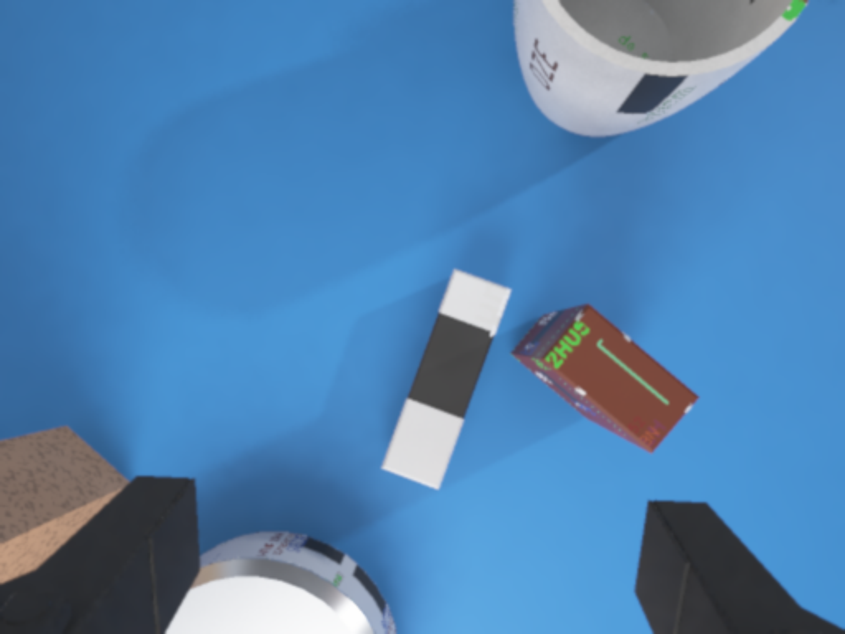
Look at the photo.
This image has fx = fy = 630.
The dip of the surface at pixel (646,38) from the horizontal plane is 0 deg.
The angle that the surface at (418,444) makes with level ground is 0 deg.
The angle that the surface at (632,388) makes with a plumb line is 90 deg.
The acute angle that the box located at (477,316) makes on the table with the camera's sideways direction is 70 deg.
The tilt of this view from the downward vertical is 3 deg.
